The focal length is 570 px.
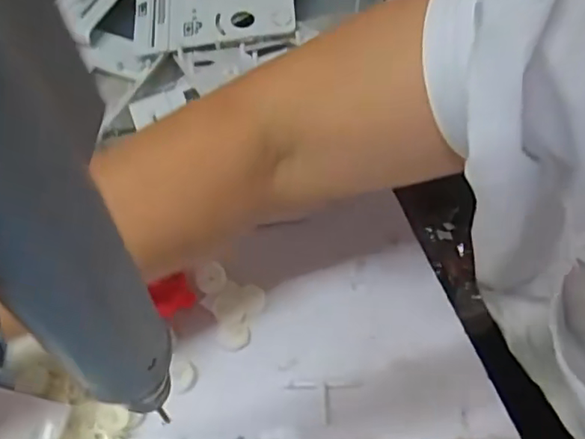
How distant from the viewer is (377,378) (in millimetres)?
386

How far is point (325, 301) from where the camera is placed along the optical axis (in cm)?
41.8

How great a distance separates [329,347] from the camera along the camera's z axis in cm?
39.9

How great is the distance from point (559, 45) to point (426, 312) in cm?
23.0

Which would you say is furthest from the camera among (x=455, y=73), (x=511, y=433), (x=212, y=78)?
(x=212, y=78)

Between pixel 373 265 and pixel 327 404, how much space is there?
111 millimetres

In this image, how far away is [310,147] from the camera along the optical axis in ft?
0.993

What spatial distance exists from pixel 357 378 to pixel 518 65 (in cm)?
23.5

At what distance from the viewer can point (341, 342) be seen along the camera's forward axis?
401 mm

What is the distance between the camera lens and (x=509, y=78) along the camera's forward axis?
22.8 centimetres

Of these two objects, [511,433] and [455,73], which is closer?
[455,73]

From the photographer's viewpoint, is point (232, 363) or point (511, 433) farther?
point (232, 363)

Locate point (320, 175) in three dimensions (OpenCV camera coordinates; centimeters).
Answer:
(1.5, -2.3, 31.3)

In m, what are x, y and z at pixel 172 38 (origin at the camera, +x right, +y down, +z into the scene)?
(-0.105, -0.155, 0.508)

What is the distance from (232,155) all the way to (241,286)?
15.5cm

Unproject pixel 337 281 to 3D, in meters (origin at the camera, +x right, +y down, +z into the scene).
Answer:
(0.033, 0.047, 0.426)

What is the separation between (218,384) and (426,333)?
0.150 m

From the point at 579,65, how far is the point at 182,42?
1.181ft

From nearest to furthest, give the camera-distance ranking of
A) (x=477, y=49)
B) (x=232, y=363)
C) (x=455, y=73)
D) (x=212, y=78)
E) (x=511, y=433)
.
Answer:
1. (x=477, y=49)
2. (x=455, y=73)
3. (x=511, y=433)
4. (x=232, y=363)
5. (x=212, y=78)

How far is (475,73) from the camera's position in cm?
22.8

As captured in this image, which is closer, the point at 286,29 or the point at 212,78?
the point at 212,78

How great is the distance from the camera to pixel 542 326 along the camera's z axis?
1.349 ft

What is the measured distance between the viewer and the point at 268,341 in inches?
15.80
